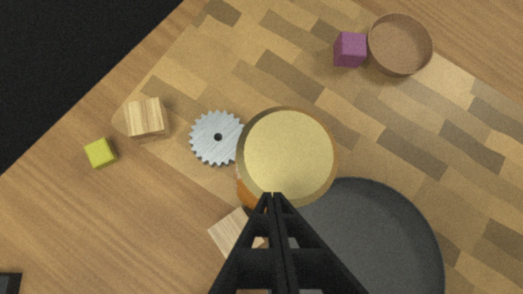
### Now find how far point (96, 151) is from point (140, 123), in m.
0.047

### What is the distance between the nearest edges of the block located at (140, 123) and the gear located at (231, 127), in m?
0.019

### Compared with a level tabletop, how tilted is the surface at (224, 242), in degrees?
0

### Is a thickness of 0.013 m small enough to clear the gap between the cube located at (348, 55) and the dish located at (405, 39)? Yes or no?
No

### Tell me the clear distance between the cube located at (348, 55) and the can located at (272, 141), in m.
0.115

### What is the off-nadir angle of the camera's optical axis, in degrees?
14

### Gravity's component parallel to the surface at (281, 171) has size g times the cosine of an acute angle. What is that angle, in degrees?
90

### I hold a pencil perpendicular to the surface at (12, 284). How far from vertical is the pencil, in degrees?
90

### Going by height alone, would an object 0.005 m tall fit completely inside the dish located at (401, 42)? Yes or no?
Yes

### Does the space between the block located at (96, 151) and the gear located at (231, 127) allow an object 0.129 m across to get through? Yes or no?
No

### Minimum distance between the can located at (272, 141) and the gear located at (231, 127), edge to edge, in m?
0.004

